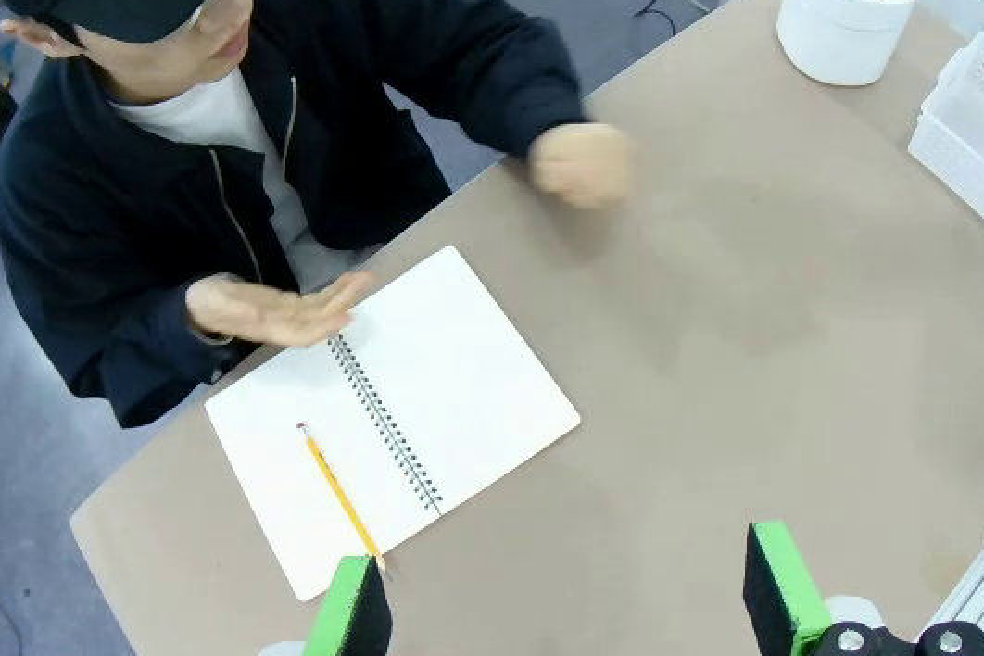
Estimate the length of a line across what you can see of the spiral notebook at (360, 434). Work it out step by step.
Physical size ≈ 28.2 cm
Endpoints: (250, 506), (518, 334)
Apparent size = √((518 - 250)² + (506 - 334)²) = 318 px
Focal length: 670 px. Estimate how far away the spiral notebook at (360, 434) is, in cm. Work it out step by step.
Depth = focal length × physical size / apparent size = 670 × 28.2 / 318 = 59.4 cm
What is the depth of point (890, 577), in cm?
47.8
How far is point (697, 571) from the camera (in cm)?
50.2
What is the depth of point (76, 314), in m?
0.537
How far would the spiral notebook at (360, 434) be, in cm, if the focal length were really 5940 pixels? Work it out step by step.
Depth = focal length × physical size / apparent size = 5940 × 28.2 / 318 = 526.8 cm
